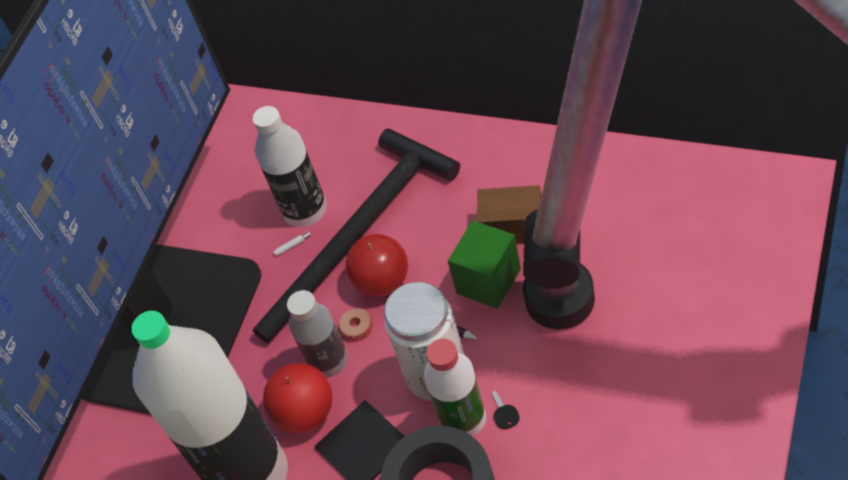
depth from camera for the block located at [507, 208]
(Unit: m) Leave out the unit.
1.43
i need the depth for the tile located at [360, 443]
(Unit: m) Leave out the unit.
1.34
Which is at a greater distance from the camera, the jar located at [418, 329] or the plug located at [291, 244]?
plug
